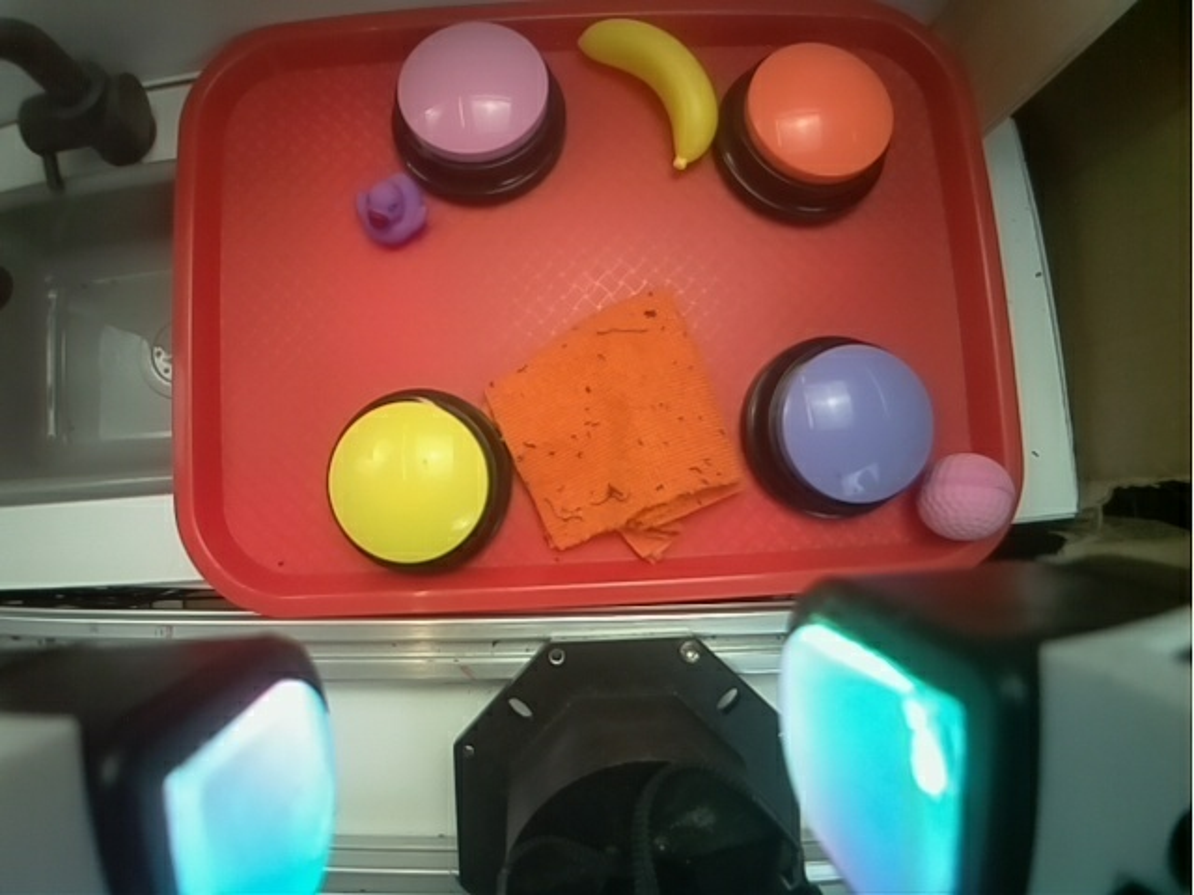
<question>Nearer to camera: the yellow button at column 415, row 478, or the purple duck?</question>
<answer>The yellow button.</answer>
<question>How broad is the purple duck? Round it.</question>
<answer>~3 cm.</answer>
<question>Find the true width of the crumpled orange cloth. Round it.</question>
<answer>~10 cm.</answer>
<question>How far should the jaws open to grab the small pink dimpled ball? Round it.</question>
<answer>~4 cm.</answer>
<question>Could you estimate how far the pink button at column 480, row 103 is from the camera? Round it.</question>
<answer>~28 cm.</answer>
